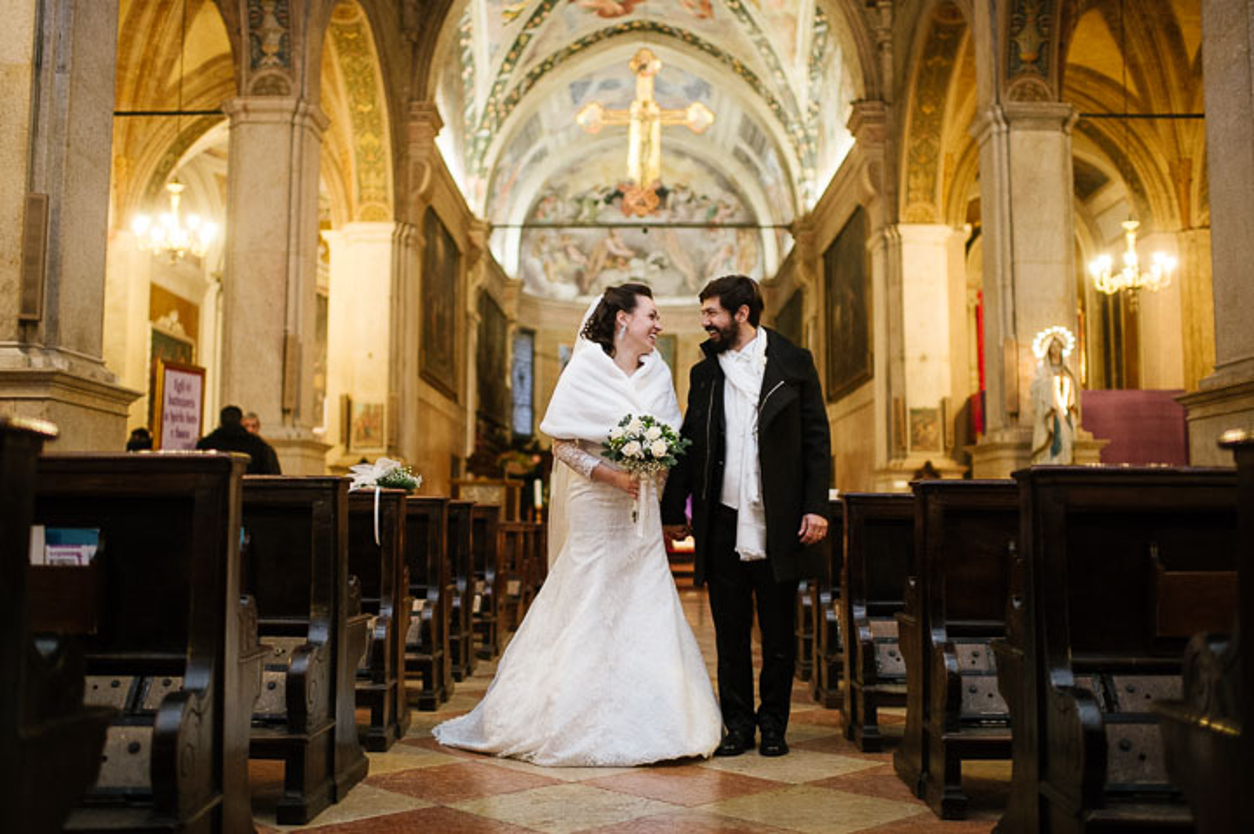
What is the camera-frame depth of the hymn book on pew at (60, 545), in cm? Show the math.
Edge pixels: (29, 543), (99, 548)
Actual size across the line of sight ≈ 19.8 cm
Size in the image = sqrt((99 - 29)^2 + (548 - 543)^2) = 70 px
Focal length ≈ 1160 px
Depth = focal length * actual size / size in the image = 1160 * 19.8 / 70 = 328.1 cm
